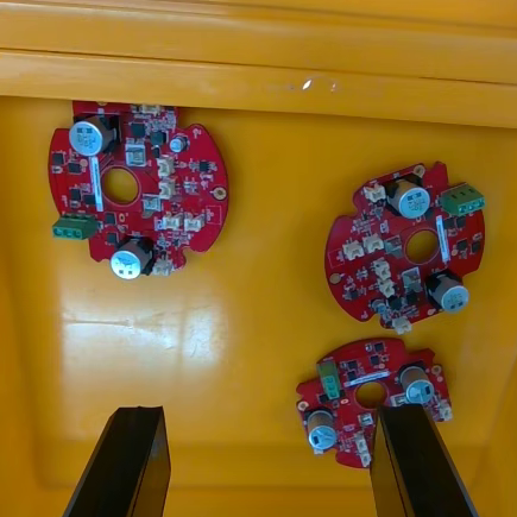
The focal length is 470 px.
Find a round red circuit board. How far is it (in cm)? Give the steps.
Pixel: (361, 260)
Opposite edges: (346, 310), (455, 185)
Size in the image = sqrt((455 - 346)^2 + (310 - 185)^2) = 166 px
Actual size ≈ 8.7 cm
Distance = focal length * actual size / size in the image = 470 * 8.7 / 166 = 24.6 cm
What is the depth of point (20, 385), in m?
0.28
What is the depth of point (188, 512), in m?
0.31
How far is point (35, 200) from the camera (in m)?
0.24
